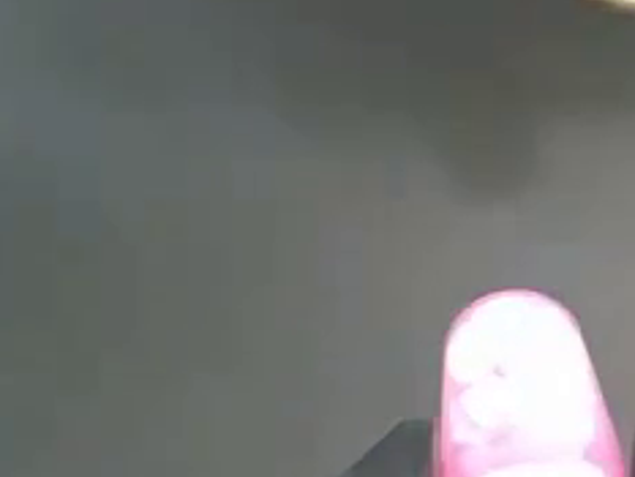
The camera's distance to the pink bottle at (524, 412) comes out to 100 mm.
The camera's distance to pixel (380, 350) comes out to 226 mm.
The camera's distance to pixel (254, 167) comes out to 216 mm.
The camera's distance to pixel (380, 434) comes out to 234 mm.
